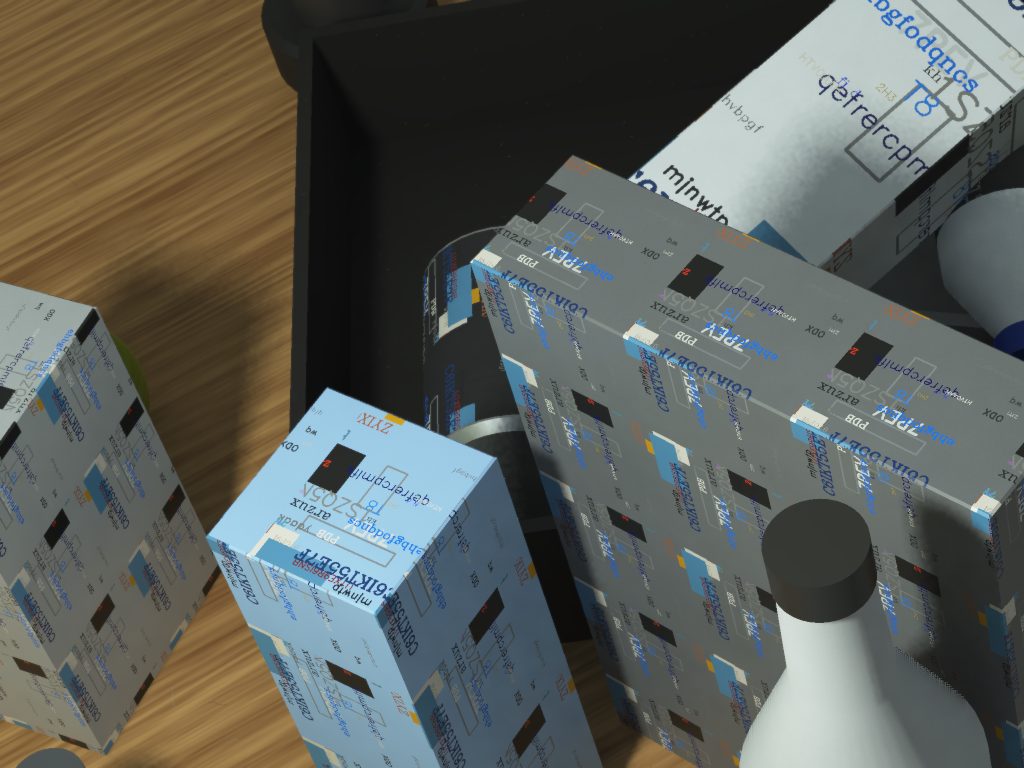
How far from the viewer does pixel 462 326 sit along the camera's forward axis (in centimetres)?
119.1

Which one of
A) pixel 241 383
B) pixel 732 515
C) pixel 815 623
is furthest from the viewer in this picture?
pixel 241 383

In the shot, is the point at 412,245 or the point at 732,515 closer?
the point at 732,515

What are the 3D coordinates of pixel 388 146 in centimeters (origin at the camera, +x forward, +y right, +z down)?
(136.8, -5.7, -11.0)

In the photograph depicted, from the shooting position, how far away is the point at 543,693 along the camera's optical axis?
3.445 feet

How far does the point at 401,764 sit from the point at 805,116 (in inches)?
11.89

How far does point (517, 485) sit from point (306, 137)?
0.200m

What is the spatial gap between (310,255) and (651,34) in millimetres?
199

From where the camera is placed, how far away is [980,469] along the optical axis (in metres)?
0.846

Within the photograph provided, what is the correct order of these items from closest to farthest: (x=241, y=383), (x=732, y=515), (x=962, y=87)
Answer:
(x=732, y=515) → (x=962, y=87) → (x=241, y=383)

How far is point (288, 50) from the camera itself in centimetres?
138.0

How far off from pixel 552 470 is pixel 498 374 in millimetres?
159

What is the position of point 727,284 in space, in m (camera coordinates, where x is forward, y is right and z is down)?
(0.910, 0.067, -0.031)

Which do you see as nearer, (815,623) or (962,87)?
(815,623)

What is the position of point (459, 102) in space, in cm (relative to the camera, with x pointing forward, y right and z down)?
(135.2, -2.4, -12.9)

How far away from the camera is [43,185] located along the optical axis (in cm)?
140.4

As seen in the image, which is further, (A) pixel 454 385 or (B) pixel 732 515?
(A) pixel 454 385

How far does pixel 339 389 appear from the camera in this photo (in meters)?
1.255

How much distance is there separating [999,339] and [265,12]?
42.3cm

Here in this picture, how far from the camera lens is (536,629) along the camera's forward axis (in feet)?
3.376

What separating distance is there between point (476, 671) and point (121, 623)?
0.726ft

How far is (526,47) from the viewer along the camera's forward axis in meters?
1.327

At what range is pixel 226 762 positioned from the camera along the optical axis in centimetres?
117.1
